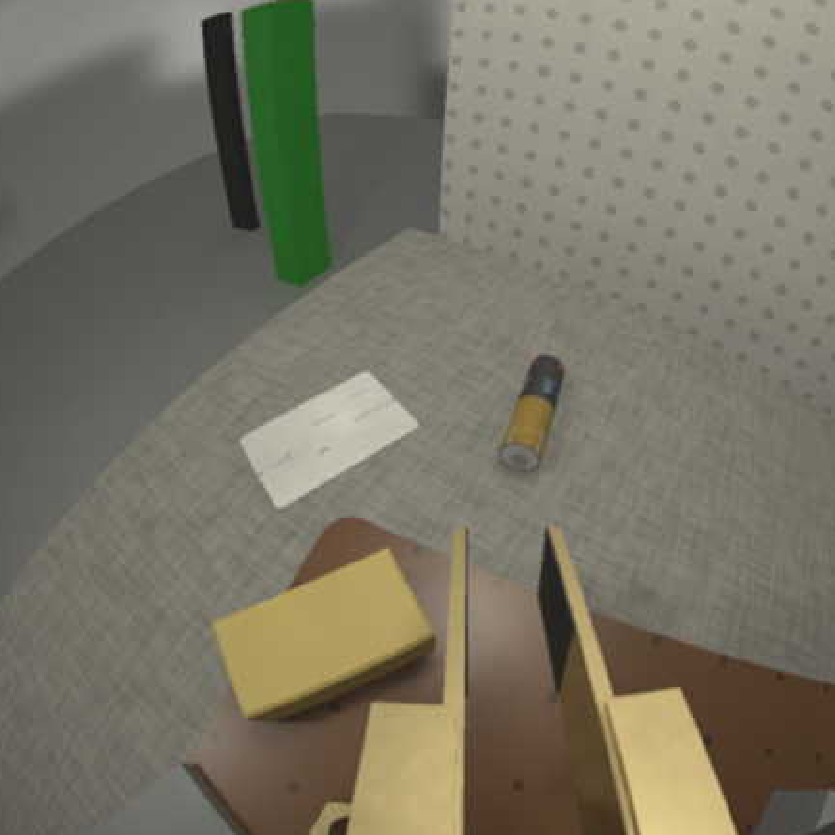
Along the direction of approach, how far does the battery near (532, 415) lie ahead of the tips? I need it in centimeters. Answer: roughly 10.9cm
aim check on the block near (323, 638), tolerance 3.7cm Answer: no
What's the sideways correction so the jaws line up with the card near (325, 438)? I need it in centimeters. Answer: left: 8.5cm
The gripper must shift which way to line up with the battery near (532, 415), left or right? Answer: right
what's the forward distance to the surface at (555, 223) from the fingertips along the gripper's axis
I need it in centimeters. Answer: roughly 33.7cm
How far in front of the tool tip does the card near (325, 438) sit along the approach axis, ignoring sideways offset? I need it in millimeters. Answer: roughly 110mm
